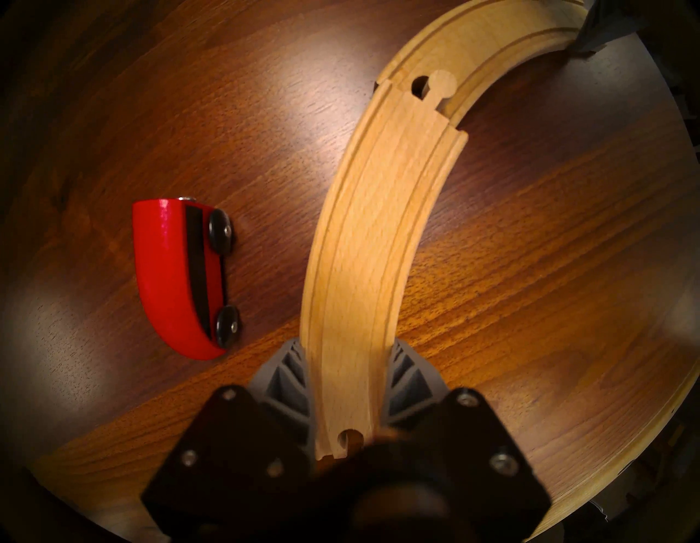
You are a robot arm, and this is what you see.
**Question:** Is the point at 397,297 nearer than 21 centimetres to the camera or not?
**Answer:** yes

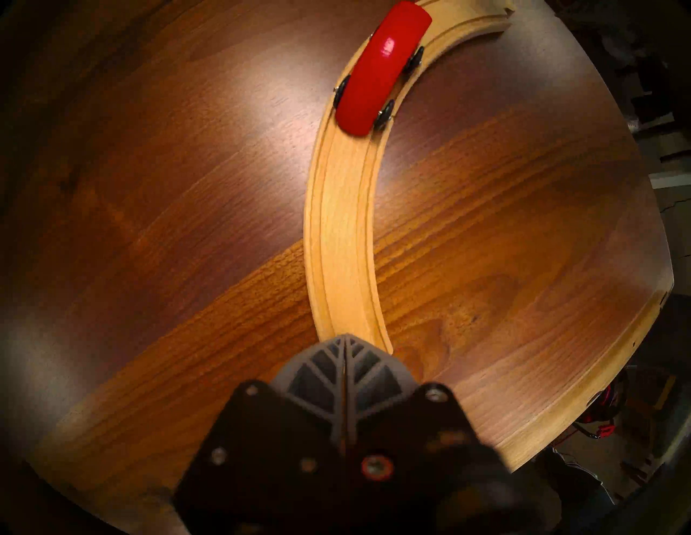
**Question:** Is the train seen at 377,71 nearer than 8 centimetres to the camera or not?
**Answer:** no

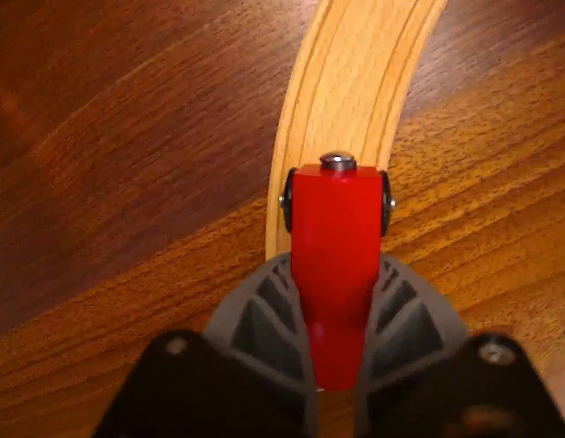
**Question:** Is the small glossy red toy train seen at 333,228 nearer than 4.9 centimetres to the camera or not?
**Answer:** no

